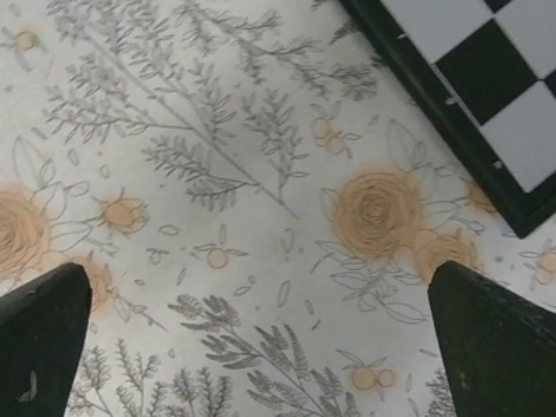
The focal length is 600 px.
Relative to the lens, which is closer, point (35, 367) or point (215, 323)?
point (35, 367)

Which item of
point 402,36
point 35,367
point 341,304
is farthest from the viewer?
point 341,304

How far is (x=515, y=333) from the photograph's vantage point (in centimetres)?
10.2

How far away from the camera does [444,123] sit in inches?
10.43

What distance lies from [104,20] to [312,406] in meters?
0.204

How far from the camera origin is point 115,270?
0.274 m

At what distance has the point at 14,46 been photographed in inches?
10.51

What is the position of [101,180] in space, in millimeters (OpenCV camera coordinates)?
(-81, -13, 272)

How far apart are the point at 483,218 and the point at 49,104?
0.210m

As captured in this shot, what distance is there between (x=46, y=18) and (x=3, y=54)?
0.083ft

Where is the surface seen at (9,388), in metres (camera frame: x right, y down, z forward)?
(-0.046, 0.031, 0.102)

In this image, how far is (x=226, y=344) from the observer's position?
0.279 m

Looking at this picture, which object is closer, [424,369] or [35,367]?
[35,367]

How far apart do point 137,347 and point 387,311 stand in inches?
4.64

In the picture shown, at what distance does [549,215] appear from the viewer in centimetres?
27.0

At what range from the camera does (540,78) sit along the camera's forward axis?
269 mm

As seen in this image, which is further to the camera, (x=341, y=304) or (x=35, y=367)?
(x=341, y=304)

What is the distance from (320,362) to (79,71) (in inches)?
6.89

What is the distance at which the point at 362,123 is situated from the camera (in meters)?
0.283

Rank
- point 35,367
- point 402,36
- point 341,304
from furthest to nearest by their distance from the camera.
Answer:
1. point 341,304
2. point 402,36
3. point 35,367

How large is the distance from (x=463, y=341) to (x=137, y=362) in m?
0.186

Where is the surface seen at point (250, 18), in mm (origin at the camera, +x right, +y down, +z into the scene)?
(-13, -88, 276)

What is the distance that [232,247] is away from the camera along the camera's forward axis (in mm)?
279
